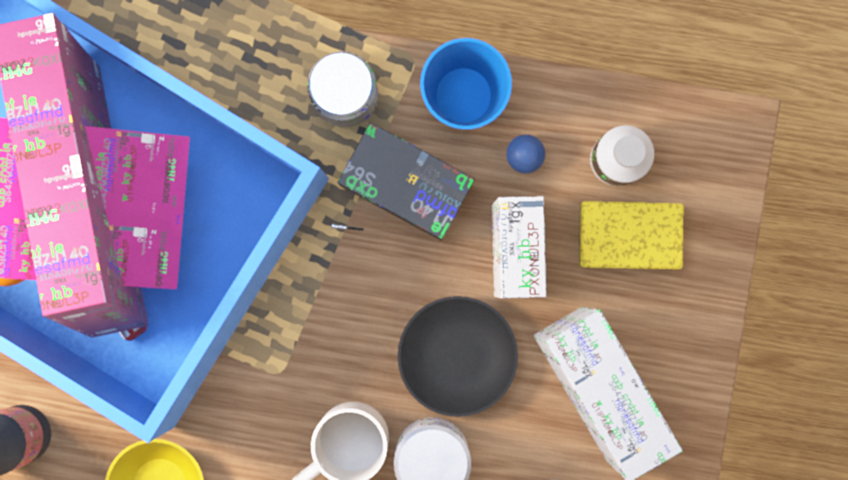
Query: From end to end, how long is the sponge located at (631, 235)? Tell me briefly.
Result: close to 0.1 metres
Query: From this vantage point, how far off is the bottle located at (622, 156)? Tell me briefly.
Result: 1.7 metres from the camera.
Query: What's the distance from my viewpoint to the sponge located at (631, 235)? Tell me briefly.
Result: Around 1.8 metres.
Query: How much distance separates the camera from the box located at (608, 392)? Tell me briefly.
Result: That's 1.6 metres.
